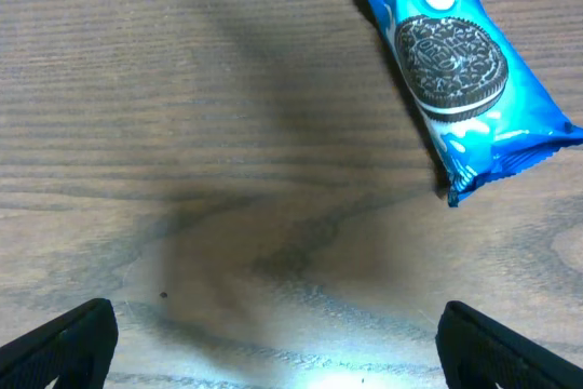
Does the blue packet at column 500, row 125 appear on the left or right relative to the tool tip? right
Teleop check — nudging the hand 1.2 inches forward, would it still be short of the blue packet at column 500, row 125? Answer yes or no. yes
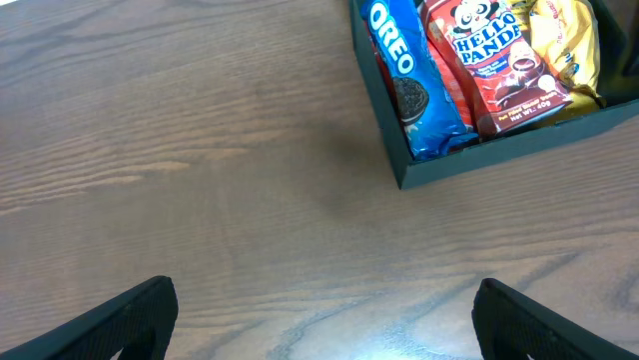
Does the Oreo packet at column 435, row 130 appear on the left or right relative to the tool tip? right
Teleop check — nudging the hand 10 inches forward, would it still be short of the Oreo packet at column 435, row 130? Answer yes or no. no
